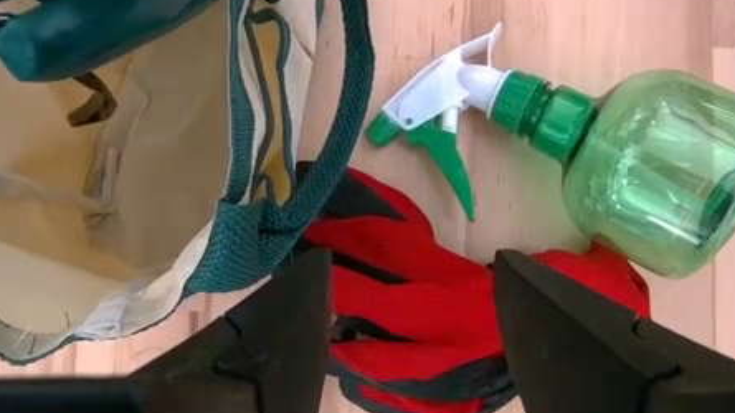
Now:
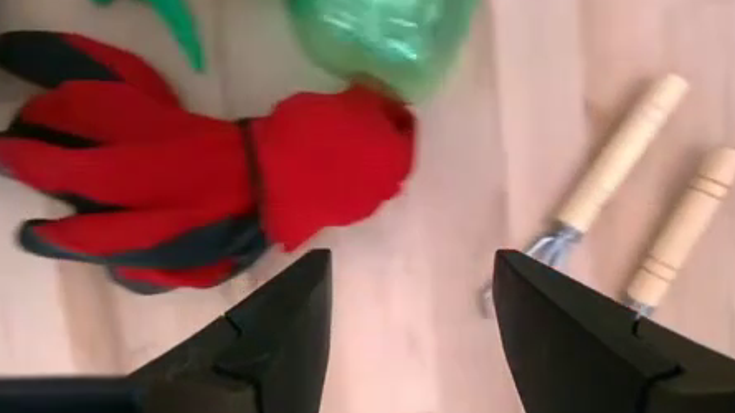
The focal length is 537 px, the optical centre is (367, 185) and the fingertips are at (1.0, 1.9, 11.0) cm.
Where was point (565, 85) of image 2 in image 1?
out of view
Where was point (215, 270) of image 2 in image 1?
[467, 406]
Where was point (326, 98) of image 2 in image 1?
[577, 258]
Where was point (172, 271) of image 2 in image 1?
[431, 403]
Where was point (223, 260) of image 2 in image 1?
[477, 398]
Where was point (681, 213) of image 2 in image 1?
out of view
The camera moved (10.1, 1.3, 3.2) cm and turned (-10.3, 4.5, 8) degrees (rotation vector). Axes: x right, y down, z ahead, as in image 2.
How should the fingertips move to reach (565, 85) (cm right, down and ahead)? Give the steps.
In image 1: out of view, so can't triangulate
Depth by eye ≈ 27.8 cm
Right of the camera = (x - centre x) * depth / focal length = (565 - 367) * 27.8 / 537 = 10.3 cm
Down from the camera = (y - centre y) * depth / focal length = (85 - 185) * 27.8 / 537 = -5.2 cm
From the fingertips = (right, down, depth) - fingertips = (10.3, -5.2, 27.8) - (1.0, 1.9, 11.0) = (9.3, -7.1, 16.8) cm
Between the fingers? no
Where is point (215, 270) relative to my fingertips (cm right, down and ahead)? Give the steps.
In image 1: (467, 406)
Lens distortion: small
Without the rotation = (467, 406) rotated by (10.3, -4.5, -8) degrees = (441, 286)
Disparity in x = 441 - 215 = 226 px
Pixels from centre = 441 - 367 = 74 px
Depth = (focal length * move right - pixels from centre * move ahead) / disparity = (537 * 10.1 - 74 * 3.2) / 226 = (5423.7 - 236.8) / 226 = 5186.9 / 226 = 23.0 cm
Right of the camera = (x - centre x) * depth / focal length = (215 - 367) * 23.0 / 537 = -6.5 cm
Down from the camera = (y - centre y) * depth / focal length = (270 - 185) * 23.0 / 537 = 3.6 cm
From the fingertips = (right, down, depth) - fingertips = (-6.5, 3.6, 23.0) - (1.0, 1.9, 11.0) = (-7.5, 1.7, 12.0) cm
Between the fingers? no
